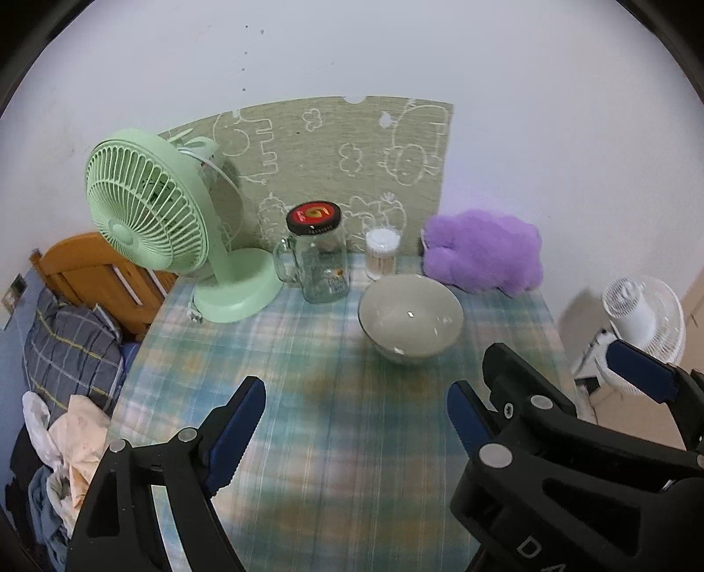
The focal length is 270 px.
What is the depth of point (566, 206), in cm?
36.9
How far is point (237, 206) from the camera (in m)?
0.438
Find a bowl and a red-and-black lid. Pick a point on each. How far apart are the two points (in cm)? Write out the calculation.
Bowl: at (412, 318), depth ≈ 35.9 cm
Red-and-black lid: at (316, 217), depth ≈ 32.5 cm
Offset in the image plane ≈ 17.9 cm
Depth offset = 35.9 - 32.5 = 3.4 cm
Total distance = √(offset in the image plane² + depth offset²) = √(17.9² + 3.4²) = 18.2 cm
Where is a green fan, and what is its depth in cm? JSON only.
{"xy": [150, 203], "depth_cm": 19.2}
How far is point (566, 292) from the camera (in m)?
0.530
